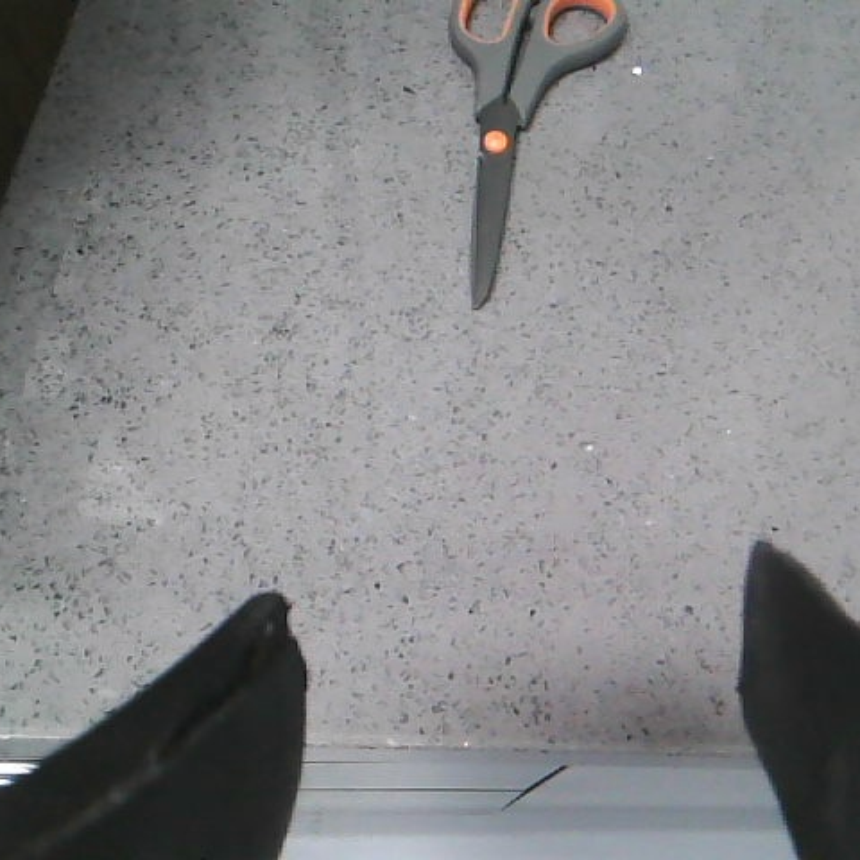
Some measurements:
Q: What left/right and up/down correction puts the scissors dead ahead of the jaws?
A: left: 2 mm and up: 77 mm
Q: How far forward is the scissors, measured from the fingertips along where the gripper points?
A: 327 mm
